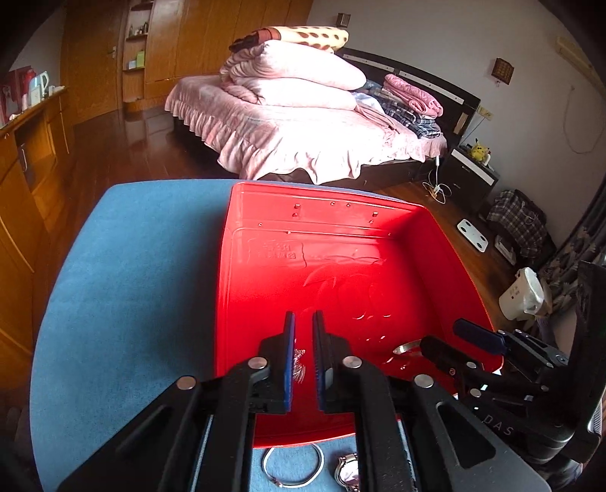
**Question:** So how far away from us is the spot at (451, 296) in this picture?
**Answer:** 23.2 centimeters

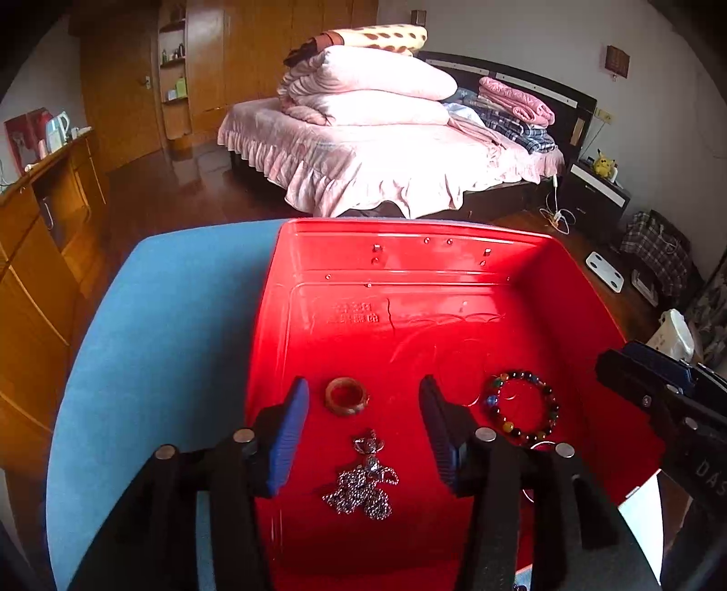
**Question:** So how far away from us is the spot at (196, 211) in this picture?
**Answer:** 137.6 centimeters

